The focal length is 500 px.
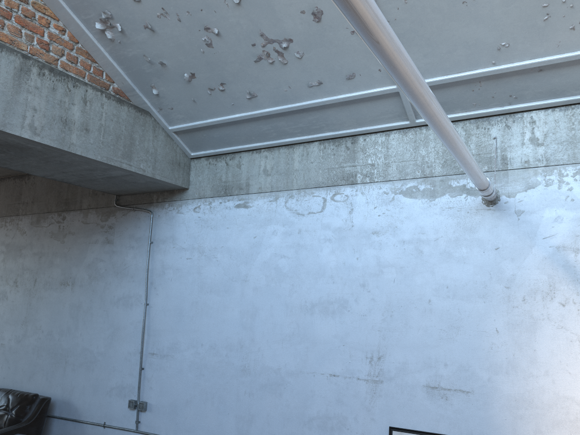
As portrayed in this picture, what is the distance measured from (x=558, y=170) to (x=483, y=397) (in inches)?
72.3

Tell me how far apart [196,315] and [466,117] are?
3284 millimetres

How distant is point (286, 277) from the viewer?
485cm

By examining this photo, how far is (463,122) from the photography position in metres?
4.26

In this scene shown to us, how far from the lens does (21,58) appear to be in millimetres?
3935

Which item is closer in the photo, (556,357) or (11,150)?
(556,357)

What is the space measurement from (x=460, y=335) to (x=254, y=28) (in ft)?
9.68

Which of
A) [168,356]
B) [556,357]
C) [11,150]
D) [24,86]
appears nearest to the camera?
[556,357]

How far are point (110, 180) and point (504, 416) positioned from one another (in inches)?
169

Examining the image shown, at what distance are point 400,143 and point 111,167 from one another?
2.72 m

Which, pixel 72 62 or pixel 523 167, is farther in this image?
pixel 72 62

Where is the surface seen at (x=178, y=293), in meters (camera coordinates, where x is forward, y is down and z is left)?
(5.46, 0.83, 1.21)

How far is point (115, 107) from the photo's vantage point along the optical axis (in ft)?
15.6

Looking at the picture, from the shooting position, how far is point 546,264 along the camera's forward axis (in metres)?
3.79

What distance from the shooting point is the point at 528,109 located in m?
4.00

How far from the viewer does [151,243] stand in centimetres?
576

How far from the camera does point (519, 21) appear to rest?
3438 millimetres

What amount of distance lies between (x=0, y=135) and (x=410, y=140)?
336cm

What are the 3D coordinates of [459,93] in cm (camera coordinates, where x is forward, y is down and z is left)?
(407, -100, -137)

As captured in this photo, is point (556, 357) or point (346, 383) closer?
point (556, 357)

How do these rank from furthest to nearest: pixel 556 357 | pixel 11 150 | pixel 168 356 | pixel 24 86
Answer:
pixel 168 356 > pixel 11 150 > pixel 24 86 > pixel 556 357

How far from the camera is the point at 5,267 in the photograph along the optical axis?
23.0 feet

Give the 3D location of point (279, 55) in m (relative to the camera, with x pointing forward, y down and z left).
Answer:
(4.17, -1.34, 0.09)
